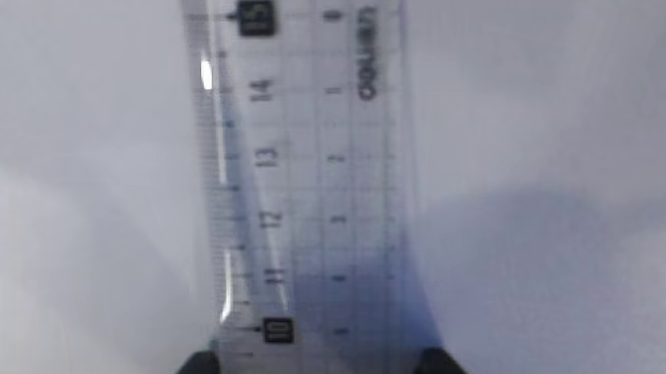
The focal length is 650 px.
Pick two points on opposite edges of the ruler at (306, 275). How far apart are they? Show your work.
Physical size ~ 3.3 cm
Opposite edges: (214, 279), (404, 272)
Apparent size = sqrt((404 - 214)**2 + (279 - 272)**2) = 190 px
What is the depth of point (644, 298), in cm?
10.8
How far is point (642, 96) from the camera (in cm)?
9.2
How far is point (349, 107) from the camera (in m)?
0.096
